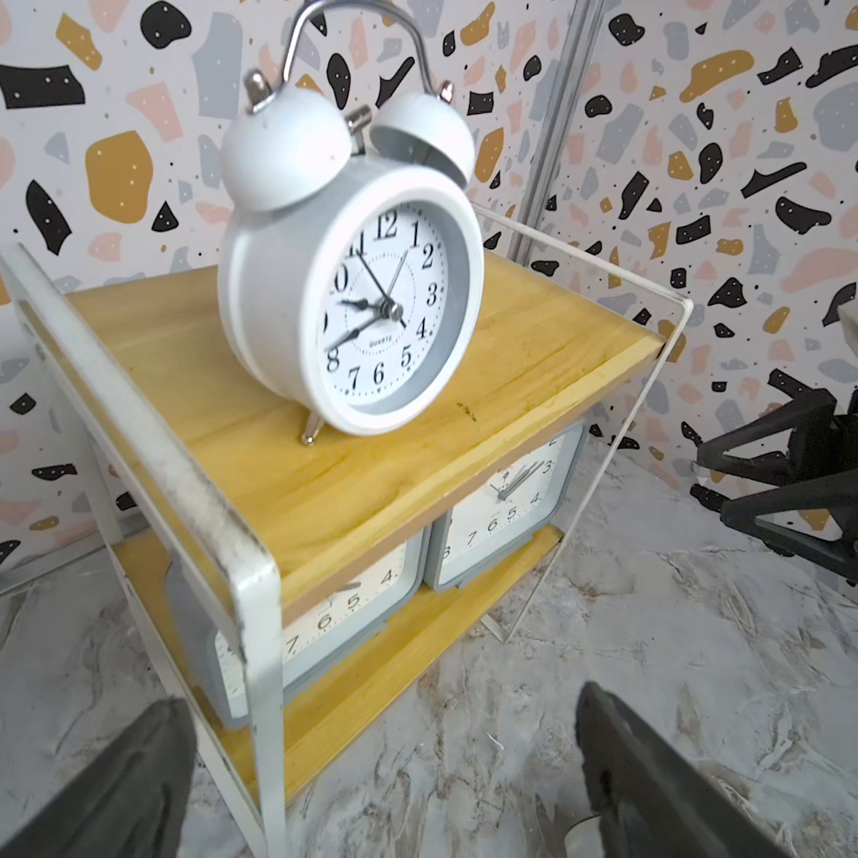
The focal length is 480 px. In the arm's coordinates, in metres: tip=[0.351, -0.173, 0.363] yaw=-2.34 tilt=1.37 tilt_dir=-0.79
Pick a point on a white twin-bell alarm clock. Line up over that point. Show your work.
White twin-bell alarm clock: at (349, 287)
Going straight down, the gripper lands: below the picture
Offset right in the picture ≈ -0.017 m
Offset up in the picture ≈ 0.100 m
Picture right, in the arm's axes = (cos(yaw), sin(yaw)) = (cos(-2.34), sin(-2.34)) = (-0.696, -0.718)
Picture up, in the arm's axes = (-sin(yaw), cos(yaw)) = (0.718, -0.696)
Move = offset right × picture right + offset up × picture up = -0.017 × (-0.696, -0.718) + 0.100 × (0.718, -0.696) = (0.084, -0.057) m
Target = tip + move = (0.351, -0.173) + (0.084, -0.057) = (0.435, -0.230) m
Length of the move = √(0.084² + (-0.057)²) = 0.102 m
Lined up before the move (within 0.02 m)? 0.102 ≥ 0.02, so no
